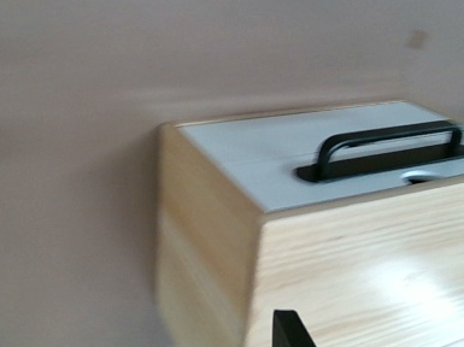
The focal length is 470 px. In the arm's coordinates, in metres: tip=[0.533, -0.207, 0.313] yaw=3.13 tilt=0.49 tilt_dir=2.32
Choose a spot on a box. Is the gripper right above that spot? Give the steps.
Box: at (357, 260)
Going straight down, the gripper lands at: (35, 78)
Offset right in the picture: about 0.218 m
Offset up in the picture: about -0.124 m
Picture right, in the arm's axes = (cos(yaw), sin(yaw)) = (cos(3.13), sin(3.13)) = (-1.000, 0.012)
Picture up, in the arm's axes = (-sin(yaw), cos(yaw)) = (-0.012, -1.000)
Move = offset right * picture right + offset up * picture up = 0.218 * (-1.000, 0.012) + (-0.124) * (-0.012, -1.000) = (-0.217, 0.127) m
Goal = tip + move = (0.533, -0.207) + (-0.217, 0.127) = (0.316, -0.080) m
Length of the move = sqrt((-0.217)^2 + 0.127^2) = 0.251 m
Lined up (within 0.02 m)? 0.251 >= 0.02, so no
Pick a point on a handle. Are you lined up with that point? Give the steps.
Handle: at (392, 133)
Going straight down, the gripper lands at: (35, 78)
Offset right in the picture: about 0.289 m
Offset up in the picture: about -0.045 m
Picture right, in the arm's axes = (cos(yaw), sin(yaw)) = (cos(3.13), sin(3.13)) = (-1.000, 0.012)
Picture up, in the arm's axes = (-sin(yaw), cos(yaw)) = (-0.012, -1.000)
Move = offset right * picture right + offset up * picture up = 0.289 * (-1.000, 0.012) + (-0.045) * (-0.012, -1.000) = (-0.288, 0.048) m
Goal = tip + move = (0.533, -0.207) + (-0.288, 0.048) = (0.245, -0.159) m
Length of the move = sqrt((-0.288)^2 + 0.048^2) = 0.292 m
Lined up (within 0.02 m)? 0.292 >= 0.02, so no
